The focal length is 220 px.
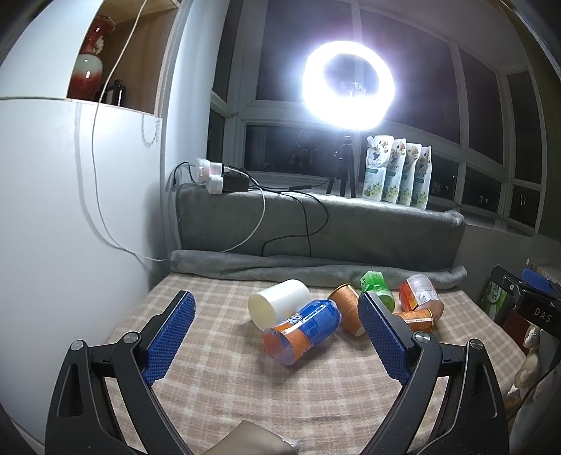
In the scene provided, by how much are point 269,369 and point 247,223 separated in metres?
0.330

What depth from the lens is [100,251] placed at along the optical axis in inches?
11.76

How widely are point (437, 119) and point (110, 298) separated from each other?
182.9 cm

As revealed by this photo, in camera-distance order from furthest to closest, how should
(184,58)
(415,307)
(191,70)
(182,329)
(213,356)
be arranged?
(191,70), (184,58), (415,307), (213,356), (182,329)

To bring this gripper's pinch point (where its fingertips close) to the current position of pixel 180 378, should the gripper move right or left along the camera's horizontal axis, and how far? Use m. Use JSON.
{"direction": "left", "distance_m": 0.128}

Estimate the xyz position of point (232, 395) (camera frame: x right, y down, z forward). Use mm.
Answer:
(-56, 205, 211)

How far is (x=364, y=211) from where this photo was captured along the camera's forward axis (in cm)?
48.1

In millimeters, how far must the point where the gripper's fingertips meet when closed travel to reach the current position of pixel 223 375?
205

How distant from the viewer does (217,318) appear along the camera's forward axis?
35.6 cm

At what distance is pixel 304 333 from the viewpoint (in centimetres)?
27.2

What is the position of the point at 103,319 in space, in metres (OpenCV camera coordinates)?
(-0.330, 0.164, 0.288)

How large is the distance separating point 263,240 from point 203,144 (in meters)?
0.460

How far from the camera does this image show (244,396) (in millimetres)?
213

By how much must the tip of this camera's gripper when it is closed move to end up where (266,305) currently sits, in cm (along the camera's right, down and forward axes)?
(-1.5, 7.6, 18.8)

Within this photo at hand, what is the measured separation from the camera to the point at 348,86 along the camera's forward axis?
0.492 m

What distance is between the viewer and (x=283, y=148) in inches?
47.24

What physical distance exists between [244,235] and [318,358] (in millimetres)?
327

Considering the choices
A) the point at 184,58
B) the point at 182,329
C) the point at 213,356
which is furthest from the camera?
the point at 184,58

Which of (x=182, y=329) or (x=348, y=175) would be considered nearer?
(x=182, y=329)

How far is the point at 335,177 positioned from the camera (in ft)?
1.834

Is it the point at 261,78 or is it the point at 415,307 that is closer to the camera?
the point at 415,307

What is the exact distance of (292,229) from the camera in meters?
0.502

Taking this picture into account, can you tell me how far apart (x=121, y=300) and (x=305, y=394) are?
39.6cm

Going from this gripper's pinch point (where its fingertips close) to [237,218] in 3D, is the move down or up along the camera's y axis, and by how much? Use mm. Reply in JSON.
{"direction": "up", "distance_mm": 68}

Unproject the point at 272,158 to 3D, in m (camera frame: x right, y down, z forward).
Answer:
(-0.026, -0.439, 1.225)

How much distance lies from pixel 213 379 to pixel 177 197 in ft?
1.376

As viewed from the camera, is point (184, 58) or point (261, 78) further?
point (261, 78)
